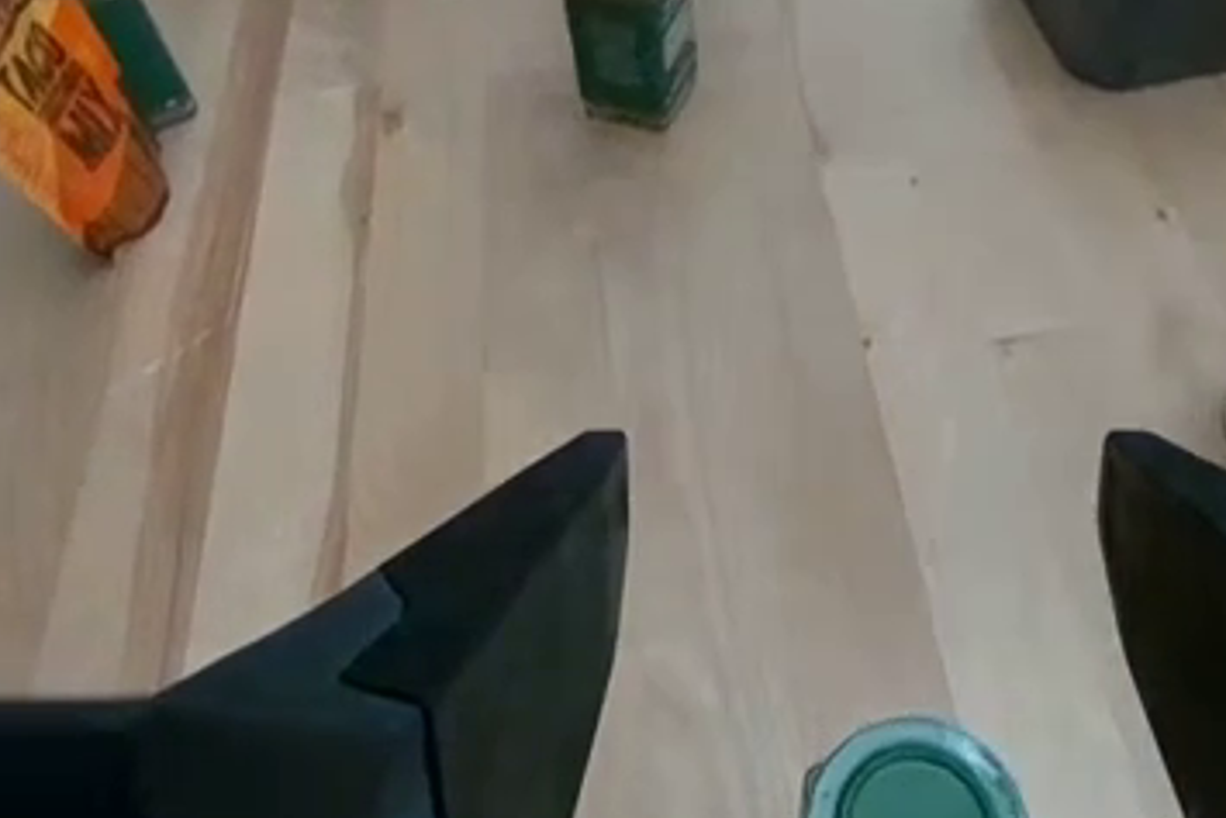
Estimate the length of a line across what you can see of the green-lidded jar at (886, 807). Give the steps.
True size ≈ 4.4 cm
Endpoints: (806, 807), (1023, 807)
Size in pixels = 1023 - 806 = 217 px
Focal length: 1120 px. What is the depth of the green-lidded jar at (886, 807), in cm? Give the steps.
Depth = focal length × true size / size in pixels = 1120 × 4.4 / 217 = 22.7 cm
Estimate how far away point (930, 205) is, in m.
0.460
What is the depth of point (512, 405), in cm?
40.4
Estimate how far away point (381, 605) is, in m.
0.069
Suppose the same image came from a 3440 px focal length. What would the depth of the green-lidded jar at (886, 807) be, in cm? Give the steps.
Depth = focal length × true size / size in pixels = 3440 × 4.4 / 217 = 69.8 cm
